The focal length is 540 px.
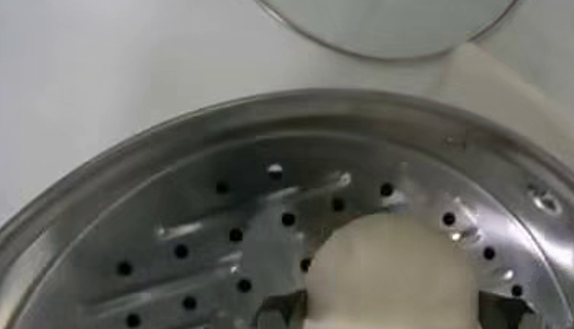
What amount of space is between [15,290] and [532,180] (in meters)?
0.198

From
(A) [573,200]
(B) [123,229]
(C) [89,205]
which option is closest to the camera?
(A) [573,200]

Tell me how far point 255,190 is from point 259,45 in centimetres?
18.1

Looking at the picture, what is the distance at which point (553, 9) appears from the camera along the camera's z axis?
1.391 ft

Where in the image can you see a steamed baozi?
[391,283]

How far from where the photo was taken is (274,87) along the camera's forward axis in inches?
15.83

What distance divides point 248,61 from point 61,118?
0.132 metres

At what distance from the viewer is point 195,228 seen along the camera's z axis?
0.814 feet

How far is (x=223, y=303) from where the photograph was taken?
9.70 inches

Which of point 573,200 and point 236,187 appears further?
point 236,187

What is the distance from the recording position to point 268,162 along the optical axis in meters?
0.252

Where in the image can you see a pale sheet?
(512, 107)

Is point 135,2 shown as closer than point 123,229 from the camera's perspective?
No

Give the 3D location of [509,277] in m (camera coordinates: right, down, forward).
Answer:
(0.112, 0.057, 0.257)

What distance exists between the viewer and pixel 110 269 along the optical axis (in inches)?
9.54

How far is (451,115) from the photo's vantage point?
193 mm

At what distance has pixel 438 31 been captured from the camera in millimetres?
410

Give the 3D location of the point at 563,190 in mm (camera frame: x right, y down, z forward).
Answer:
(104, 10, 189)

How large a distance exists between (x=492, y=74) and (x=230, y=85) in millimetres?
206
